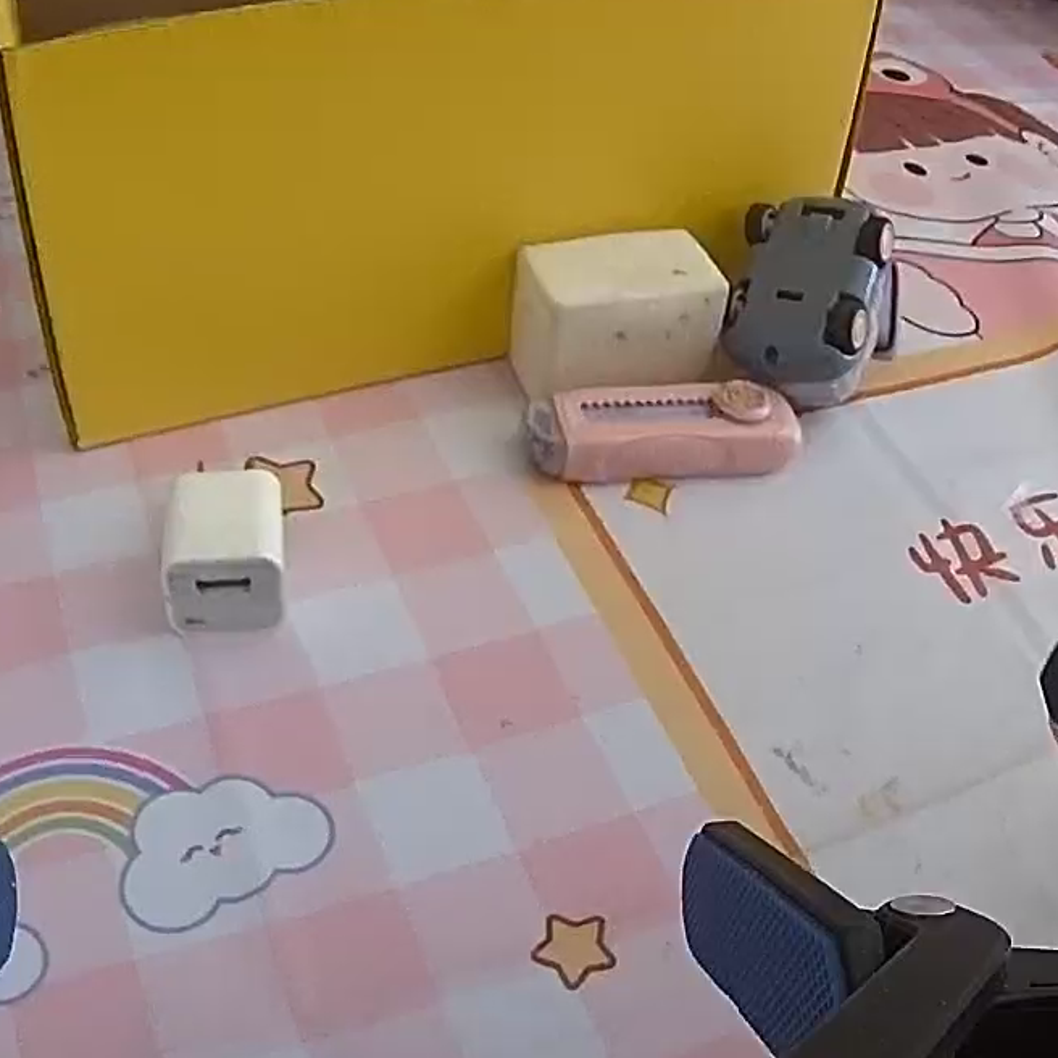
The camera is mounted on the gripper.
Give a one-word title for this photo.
Tabletop
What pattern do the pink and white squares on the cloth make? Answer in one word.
Checkered
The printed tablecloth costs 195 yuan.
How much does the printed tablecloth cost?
195 yuan
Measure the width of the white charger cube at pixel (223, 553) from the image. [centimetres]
2.8 cm.
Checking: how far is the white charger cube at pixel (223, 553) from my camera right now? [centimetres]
26.2 cm.
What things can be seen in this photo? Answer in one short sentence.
There is a yellow box, a cream block, an upside-down toy car, a pink cutter-like item and a white charger on a printed cloth.
